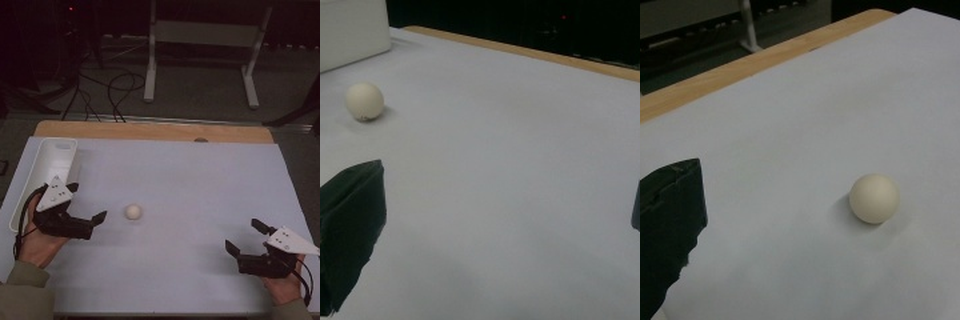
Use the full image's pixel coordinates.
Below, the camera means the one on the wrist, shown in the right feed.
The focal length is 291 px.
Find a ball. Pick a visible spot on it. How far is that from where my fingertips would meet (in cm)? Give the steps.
Where the fingertips would meet: at (844, 179), depth ≈ 11.4 cm
Ball: at (875, 198), depth ≈ 22.1 cm
Ahead = object depth - fingertip depth = 22.1 - 11.4 = 10.7 cm
Right of the fingertips ≈ 3.2 cm
Down from the fingertips ≈ 2.1 cm
Distance = sqrt(ahead^2 + right^2 + down^2) = sqrt(10.7^2 + 3.2^2 + 2.1^2) = 11.4 cm
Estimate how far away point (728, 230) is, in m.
0.240
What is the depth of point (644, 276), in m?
0.062
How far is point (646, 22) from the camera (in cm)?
150.5
